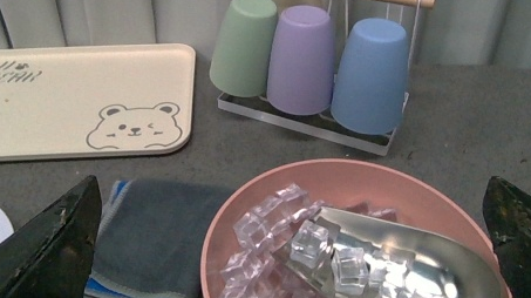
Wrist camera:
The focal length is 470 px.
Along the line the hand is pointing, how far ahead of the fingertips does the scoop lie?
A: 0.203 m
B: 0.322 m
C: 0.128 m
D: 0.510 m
C

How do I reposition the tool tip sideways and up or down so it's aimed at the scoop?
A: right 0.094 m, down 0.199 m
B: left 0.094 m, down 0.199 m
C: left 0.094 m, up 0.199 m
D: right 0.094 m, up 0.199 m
A

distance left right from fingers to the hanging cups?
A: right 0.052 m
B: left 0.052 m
A

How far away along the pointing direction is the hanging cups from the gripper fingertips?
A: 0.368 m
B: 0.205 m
A

